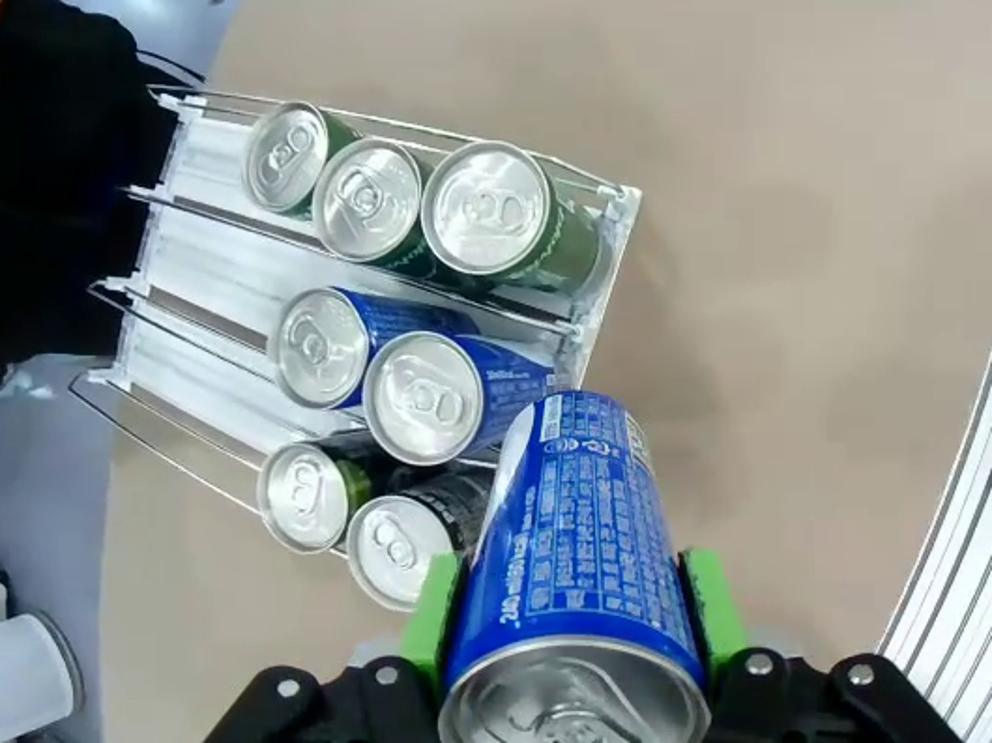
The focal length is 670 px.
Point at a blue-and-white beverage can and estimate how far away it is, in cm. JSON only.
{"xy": [579, 577], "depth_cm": 11.3}
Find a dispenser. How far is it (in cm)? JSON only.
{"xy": [203, 277], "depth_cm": 44.4}
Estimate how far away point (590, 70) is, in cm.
38.3
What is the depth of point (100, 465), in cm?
161.6
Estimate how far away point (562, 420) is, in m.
0.183
